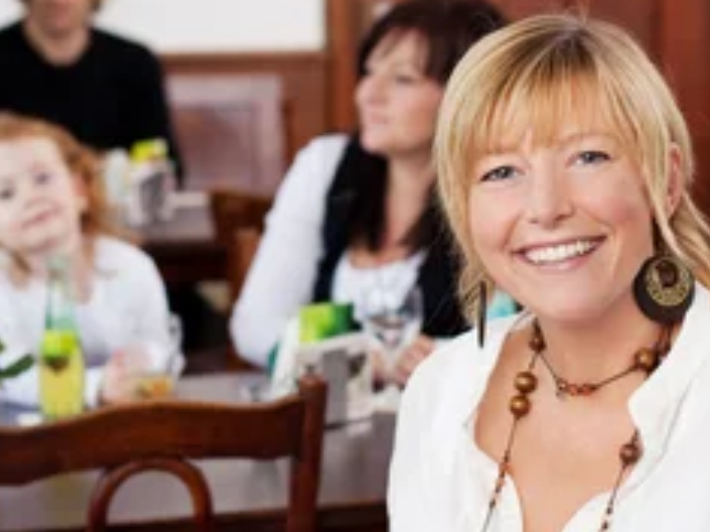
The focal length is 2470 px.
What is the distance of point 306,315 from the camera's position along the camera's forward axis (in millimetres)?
3404

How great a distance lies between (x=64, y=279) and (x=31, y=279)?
0.07 meters

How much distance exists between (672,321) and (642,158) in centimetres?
15

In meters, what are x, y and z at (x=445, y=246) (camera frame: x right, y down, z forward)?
(0.14, -0.03, 3.86)

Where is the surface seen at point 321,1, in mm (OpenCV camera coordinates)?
(-94, -746, 6996)

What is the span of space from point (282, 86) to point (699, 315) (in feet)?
15.9

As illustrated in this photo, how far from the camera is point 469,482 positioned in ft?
7.13

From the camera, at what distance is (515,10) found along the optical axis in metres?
7.25

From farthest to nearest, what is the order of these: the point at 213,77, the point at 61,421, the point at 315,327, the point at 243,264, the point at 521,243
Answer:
the point at 213,77 → the point at 243,264 → the point at 315,327 → the point at 61,421 → the point at 521,243

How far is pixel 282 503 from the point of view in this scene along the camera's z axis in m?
2.94

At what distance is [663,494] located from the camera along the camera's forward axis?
2.06 meters

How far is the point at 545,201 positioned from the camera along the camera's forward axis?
2097 mm

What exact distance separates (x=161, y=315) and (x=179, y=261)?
3.72ft

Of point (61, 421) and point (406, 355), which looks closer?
point (61, 421)

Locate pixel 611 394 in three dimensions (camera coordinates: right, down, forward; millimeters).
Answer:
(226, 113, 2167)

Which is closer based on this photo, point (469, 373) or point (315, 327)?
point (469, 373)

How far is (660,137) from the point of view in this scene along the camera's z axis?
2.12m

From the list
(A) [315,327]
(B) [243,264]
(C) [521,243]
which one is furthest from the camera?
(B) [243,264]

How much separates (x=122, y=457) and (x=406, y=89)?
131cm

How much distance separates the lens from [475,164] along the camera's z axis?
84.8 inches

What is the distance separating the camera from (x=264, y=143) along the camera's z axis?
6920 mm

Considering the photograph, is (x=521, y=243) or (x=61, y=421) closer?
(x=521, y=243)

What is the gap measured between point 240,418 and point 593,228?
0.66m
